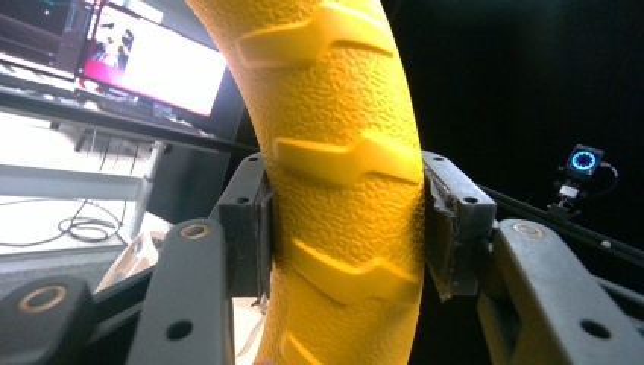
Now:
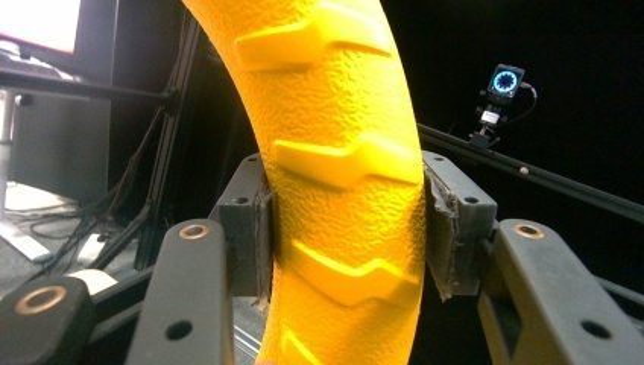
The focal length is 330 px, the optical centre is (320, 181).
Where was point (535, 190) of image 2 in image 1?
[619, 265]
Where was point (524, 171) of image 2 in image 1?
[606, 244]
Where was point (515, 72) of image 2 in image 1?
[593, 152]
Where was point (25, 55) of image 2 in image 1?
[179, 117]
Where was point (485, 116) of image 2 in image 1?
[563, 190]
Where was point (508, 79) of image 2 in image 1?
[586, 159]
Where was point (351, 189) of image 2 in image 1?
moved
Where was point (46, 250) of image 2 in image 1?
hidden
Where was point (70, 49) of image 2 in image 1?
[207, 113]
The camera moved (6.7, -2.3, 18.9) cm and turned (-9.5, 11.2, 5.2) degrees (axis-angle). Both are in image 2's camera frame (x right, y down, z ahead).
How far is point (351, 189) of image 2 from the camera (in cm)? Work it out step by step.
Match in image 1: it moved, so can't triangulate
Depth ≈ 8.1 cm
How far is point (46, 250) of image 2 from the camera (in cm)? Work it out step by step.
Match in image 1: hidden, so can't triangulate
Depth ≈ 144.1 cm
